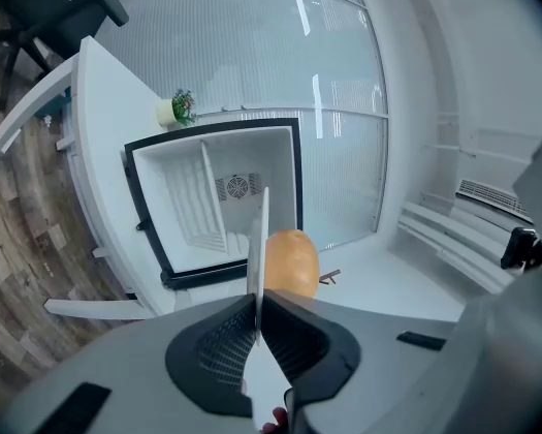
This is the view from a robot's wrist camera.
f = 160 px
the food at (291, 265)-the spot at (202, 117) closer to camera ... the food at (291, 265)
camera-to-spot at (187, 231) distance ... 56.9 cm
distance from camera to the spot at (198, 275) ... 42.7 cm
camera depth of the spot at (144, 119) ... 38.2 cm
farther one between the spot at (189, 246) and the spot at (135, 225) ... the spot at (189, 246)
the spot at (373, 164) z-depth ... 113.2 cm
est. distance the food at (291, 265) to the spot at (135, 225) ... 40.6 cm
